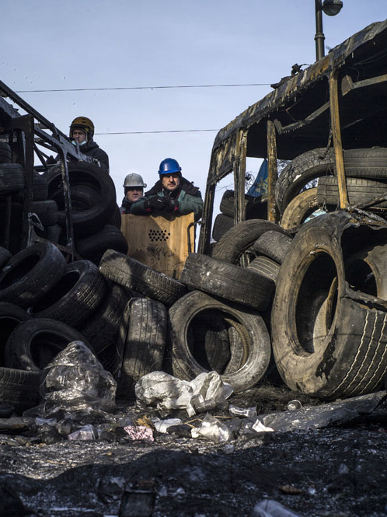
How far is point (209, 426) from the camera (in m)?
3.389
